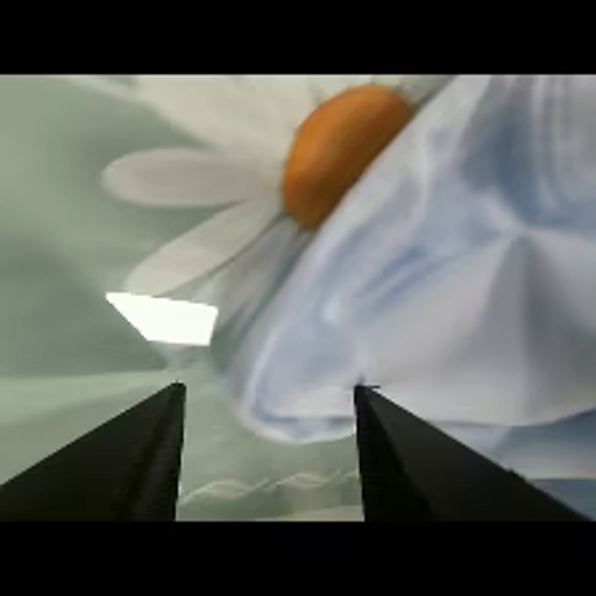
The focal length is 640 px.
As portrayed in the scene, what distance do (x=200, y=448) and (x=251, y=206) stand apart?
80mm

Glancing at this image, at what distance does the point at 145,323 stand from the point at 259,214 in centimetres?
3.9

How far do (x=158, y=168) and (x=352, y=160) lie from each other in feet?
0.16

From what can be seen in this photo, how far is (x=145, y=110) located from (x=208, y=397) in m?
0.09

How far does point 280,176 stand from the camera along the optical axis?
0.15 m

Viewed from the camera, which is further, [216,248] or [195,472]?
[195,472]

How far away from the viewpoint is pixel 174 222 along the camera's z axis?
146 millimetres

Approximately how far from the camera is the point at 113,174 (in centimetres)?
13.3

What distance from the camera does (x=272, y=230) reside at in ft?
0.53

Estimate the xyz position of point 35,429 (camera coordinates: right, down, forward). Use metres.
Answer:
(-0.060, 0.030, 0.160)

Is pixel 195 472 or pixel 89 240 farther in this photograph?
pixel 195 472

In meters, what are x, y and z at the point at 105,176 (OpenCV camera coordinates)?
(-0.036, -0.027, 0.132)

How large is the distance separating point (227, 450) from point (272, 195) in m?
0.09

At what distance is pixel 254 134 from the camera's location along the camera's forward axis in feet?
0.47

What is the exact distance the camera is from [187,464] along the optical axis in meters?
0.20

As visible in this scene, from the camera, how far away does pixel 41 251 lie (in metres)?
0.13

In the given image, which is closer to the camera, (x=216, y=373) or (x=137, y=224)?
(x=137, y=224)

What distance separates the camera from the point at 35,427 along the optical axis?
0.16 metres

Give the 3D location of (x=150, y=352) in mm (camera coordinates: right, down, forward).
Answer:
(-32, 11, 163)

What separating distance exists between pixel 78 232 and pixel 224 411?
0.248 ft

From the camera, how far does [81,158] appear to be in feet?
0.42
